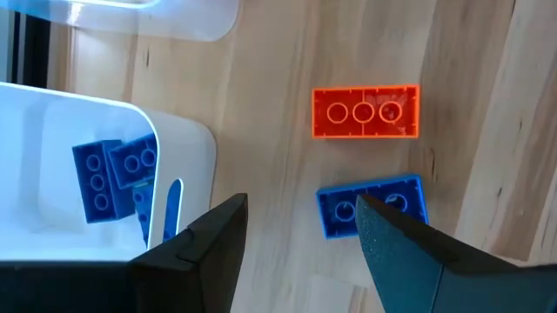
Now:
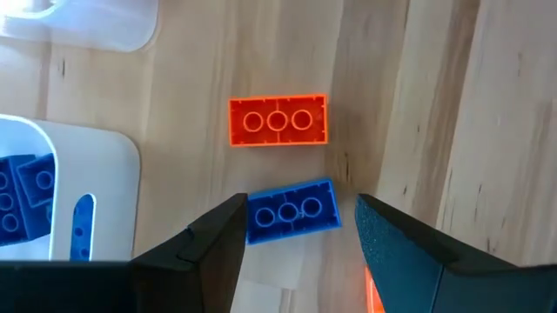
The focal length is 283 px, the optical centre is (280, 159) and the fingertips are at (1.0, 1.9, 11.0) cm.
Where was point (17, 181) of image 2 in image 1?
[109, 163]
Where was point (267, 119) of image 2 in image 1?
[353, 110]
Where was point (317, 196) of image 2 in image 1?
[402, 193]
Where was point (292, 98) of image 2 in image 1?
[381, 89]
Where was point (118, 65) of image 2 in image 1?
[199, 55]
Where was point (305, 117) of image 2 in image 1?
[394, 109]
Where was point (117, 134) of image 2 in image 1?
[195, 122]
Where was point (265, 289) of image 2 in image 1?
[337, 285]
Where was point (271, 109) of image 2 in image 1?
[358, 100]
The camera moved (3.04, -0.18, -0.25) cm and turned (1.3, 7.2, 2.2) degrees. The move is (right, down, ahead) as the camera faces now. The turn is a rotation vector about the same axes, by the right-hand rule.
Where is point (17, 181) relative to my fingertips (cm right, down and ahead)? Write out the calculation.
In image 1: (109, 163)
Lens distortion: small
With the camera's turn undone = (109, 163) rotated by (-1.3, -7.2, -2.2) degrees = (56, 178)
Parallax in x = 56 - 17 = 39 px
Pixels from centre = 56 - 280 = -224 px
Depth = (focal length · move right - pixels from centre · move ahead) / parallax = (283 · 3.04 - (-224) · (-0.25)) / 39 = (860.32 - 56) / 39 = 804.32 / 39 = 20.6 cm
Right of the camera ≈ -19.4 cm
Down from the camera ≈ 1.6 cm
Offset = (right, down, depth) - fingertips = (-19.4, 1.6, 20.6) - (1.0, 1.9, 11.0) = (-20.4, -0.3, 9.6) cm
Between the fingers? no
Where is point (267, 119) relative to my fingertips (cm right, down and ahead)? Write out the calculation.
In image 1: (353, 110)
Lens distortion: small
With the camera's turn undone = (353, 110) rotated by (-1.3, -7.2, -2.2) degrees = (314, 116)
Parallax in x = 314 - 267 = 47 px
Pixels from centre = 314 - 280 = 34 px
Depth = (focal length · move right - pixels from centre · move ahead) / parallax = (283 · 3.04 - 34 · (-0.25)) / 47 = (860.32 - (-8.5)) / 47 = 868.82 / 47 = 18.5 cm
Right of the camera = (x - centre x) · depth / focal length = (267 - 280) · 18.5 / 283 = -0.8 cm
Down from the camera = (y - centre y) · depth / focal length = (119 - 159) · 18.5 / 283 = -2.6 cm
Offset = (right, down, depth) - fingertips = (-0.8, -2.6, 18.5) - (1.0, 1.9, 11.0) = (-1.8, -4.5, 7.5) cm
Between the fingers? no
